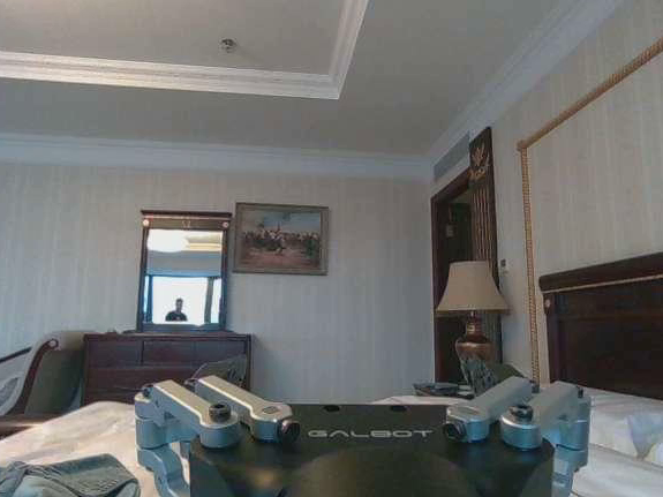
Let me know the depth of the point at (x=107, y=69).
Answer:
114.6 in
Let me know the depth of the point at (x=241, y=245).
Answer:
150.3 in
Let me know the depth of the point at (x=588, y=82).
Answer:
80.7 in
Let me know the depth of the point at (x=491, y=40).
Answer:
98.9 in
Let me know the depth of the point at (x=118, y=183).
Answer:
148.7 in
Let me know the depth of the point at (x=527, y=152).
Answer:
100.0 in
